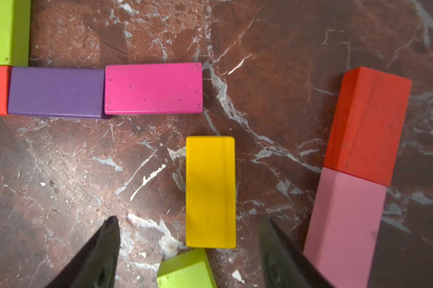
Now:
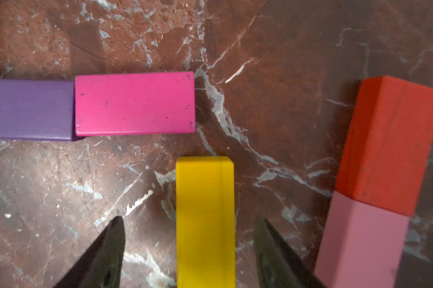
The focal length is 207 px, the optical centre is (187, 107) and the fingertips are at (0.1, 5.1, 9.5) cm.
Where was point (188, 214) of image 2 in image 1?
[195, 185]
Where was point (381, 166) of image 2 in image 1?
[360, 142]
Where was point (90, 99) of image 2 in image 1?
[117, 84]
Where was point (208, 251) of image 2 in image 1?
[213, 217]
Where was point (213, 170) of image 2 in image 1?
[217, 146]
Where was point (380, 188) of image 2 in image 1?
[360, 161]
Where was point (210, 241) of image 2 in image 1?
[214, 206]
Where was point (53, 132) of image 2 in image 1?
[85, 111]
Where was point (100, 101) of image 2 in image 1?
[125, 85]
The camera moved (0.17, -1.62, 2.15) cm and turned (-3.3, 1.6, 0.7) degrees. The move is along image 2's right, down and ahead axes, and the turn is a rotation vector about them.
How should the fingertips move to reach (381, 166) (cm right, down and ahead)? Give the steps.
In image 1: (360, 142)
Lens distortion: small
Without the rotation = (360, 142) rotated by (3.3, -1.6, -0.7) degrees = (349, 127)
Disparity in y = 127 - 166 = -39 px
Pixels from centre = 127 - 107 = 20 px
Depth = (focal length * move down - pixels from centre * move ahead) / disparity = (207 * (-1.62) - 20 * 2.15) / (-39) = (-335.34 - 43) / (-39) = -378.34 / (-39) = 9.7 cm
Right of the camera ~ 9.1 cm
Down from the camera ~ 2.6 cm
From the fingertips = (right, down, depth) - fingertips = (9.1, 2.6, 9.7) - (0.1, 5.1, 9.5) = (9.0, -2.5, 0.2) cm
Between the fingers? no
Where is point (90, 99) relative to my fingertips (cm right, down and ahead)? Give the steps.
In image 1: (117, 84)
Lens distortion: small
Without the rotation = (117, 84) rotated by (3.3, -1.6, -0.7) degrees = (110, 72)
Disparity in y = 72 - 99 = -27 px
Pixels from centre = 72 - 107 = -35 px
Depth = (focal length * move down - pixels from centre * move ahead) / disparity = (207 * (-1.62) - (-35) * 2.15) / (-27) = (-335.34 - (-75.25)) / (-27) = -260.09 / (-27) = 9.6 cm
Right of the camera = (x - centre x) * depth / focal length = (90 - 187) * 9.6 / 207 = -4.5 cm
Down from the camera = (y - centre y) * depth / focal length = (99 - 107) * 9.6 / 207 = -0.4 cm
From the fingertips = (right, down, depth) - fingertips = (-4.5, -0.4, 9.6) - (0.1, 5.1, 9.5) = (-4.6, -5.5, 0.1) cm
Between the fingers? no
